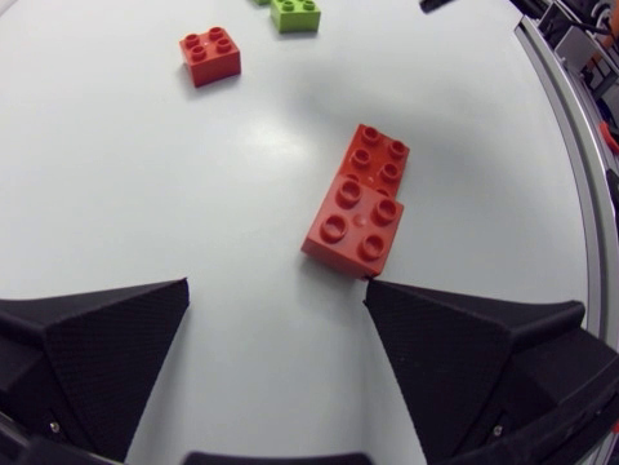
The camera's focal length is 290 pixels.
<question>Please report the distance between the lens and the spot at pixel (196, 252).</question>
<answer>approximately 12.4 centimetres</answer>
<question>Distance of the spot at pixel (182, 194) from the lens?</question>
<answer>approximately 13.1 centimetres</answer>
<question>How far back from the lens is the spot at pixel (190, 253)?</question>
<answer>approximately 12.4 centimetres</answer>
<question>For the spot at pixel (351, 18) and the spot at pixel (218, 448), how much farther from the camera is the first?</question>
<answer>approximately 10.0 centimetres</answer>
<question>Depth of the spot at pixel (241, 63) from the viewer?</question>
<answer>approximately 16.4 centimetres</answer>
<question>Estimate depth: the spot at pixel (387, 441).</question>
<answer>approximately 11.1 centimetres</answer>
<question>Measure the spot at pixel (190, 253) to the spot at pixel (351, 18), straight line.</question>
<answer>approximately 22.4 centimetres</answer>
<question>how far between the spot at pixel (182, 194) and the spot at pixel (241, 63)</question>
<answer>approximately 9.8 centimetres</answer>
